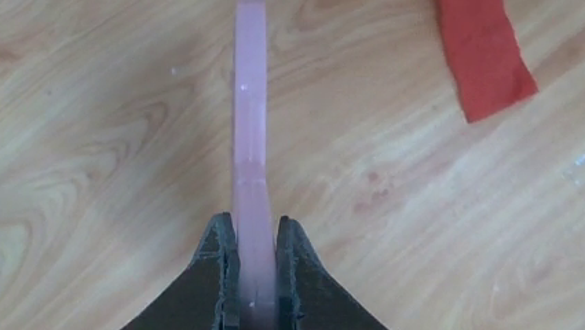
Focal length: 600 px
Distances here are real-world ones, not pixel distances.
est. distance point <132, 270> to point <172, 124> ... 85 mm
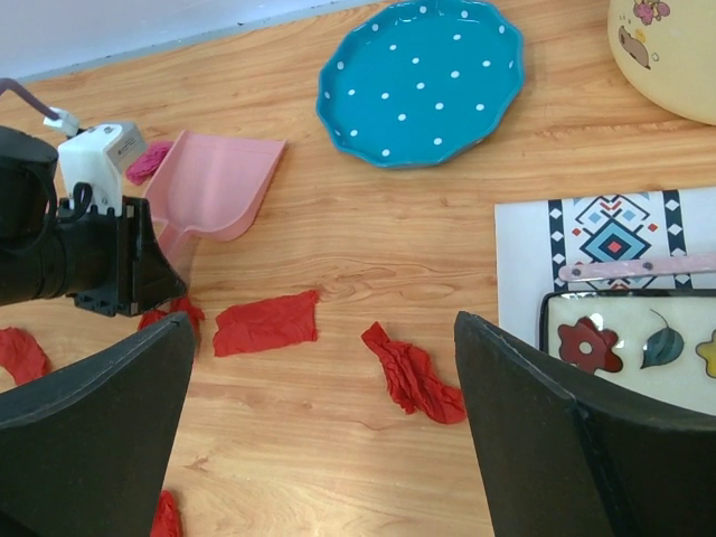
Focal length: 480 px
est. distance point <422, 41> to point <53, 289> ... 405 mm
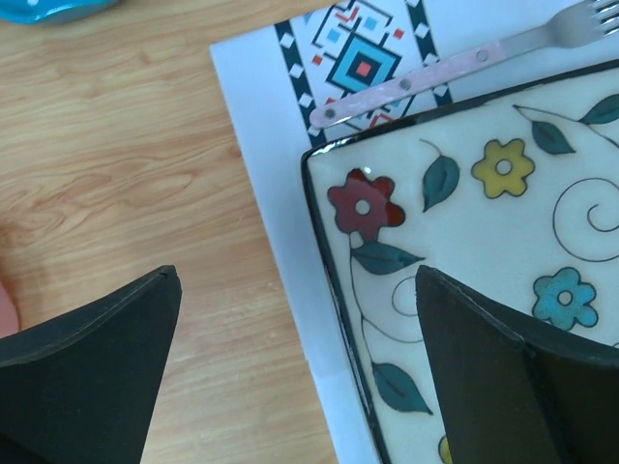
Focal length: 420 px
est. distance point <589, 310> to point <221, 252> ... 209 mm
